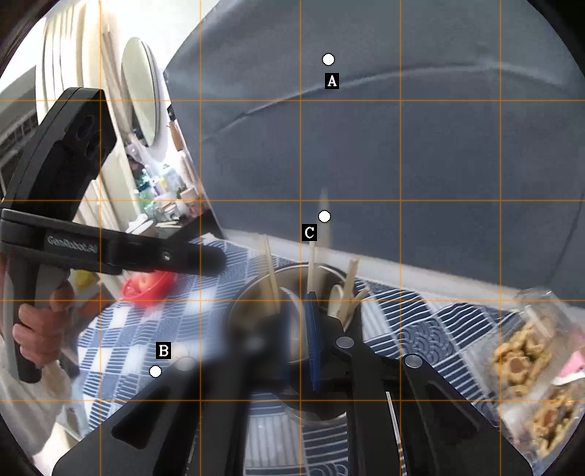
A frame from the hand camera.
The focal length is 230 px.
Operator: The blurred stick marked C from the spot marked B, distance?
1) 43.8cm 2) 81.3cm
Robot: 1) 43.8cm
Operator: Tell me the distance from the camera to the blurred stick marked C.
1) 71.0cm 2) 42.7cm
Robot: 2) 42.7cm
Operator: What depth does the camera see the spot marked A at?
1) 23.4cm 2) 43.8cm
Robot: 1) 23.4cm
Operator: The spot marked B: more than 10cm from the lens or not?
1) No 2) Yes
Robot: 2) Yes
